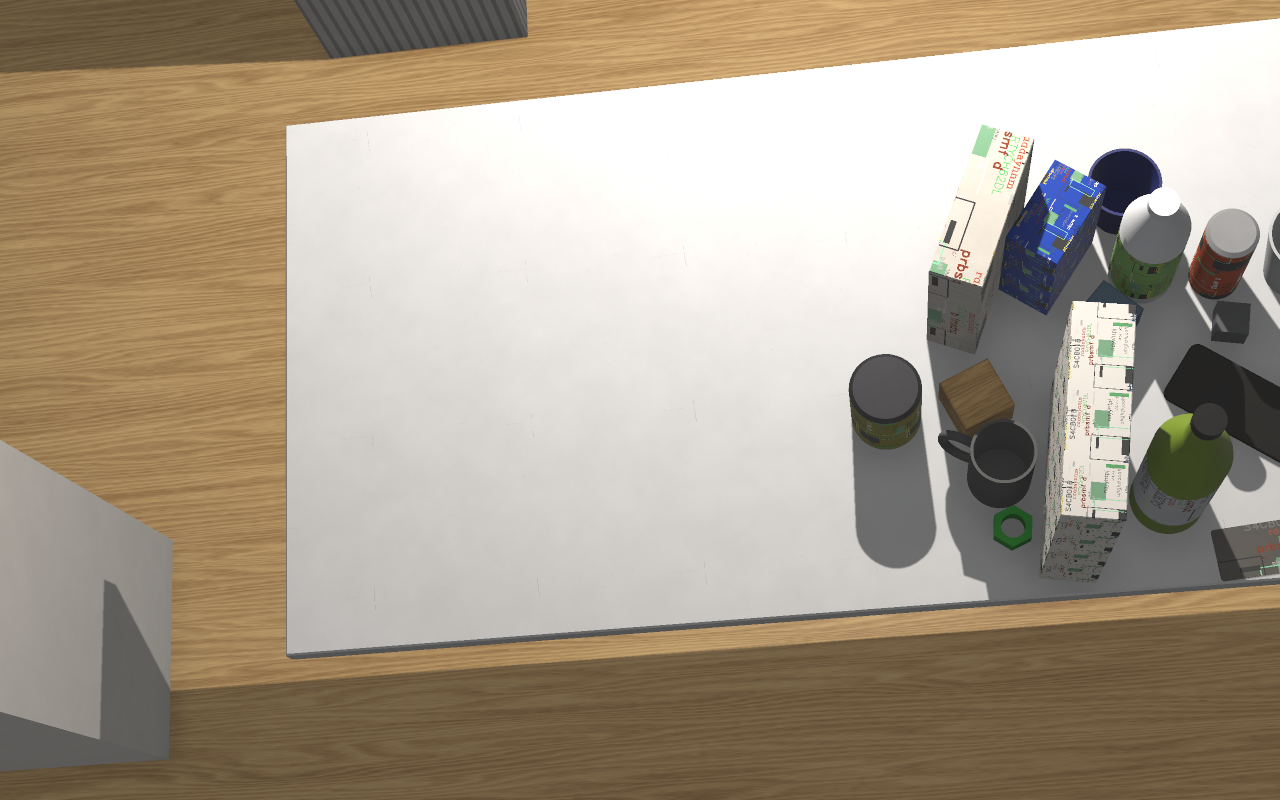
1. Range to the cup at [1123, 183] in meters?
2.07
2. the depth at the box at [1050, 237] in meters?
1.92
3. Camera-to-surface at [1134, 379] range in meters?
2.03
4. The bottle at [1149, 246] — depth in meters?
1.91
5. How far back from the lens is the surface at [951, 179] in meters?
2.12
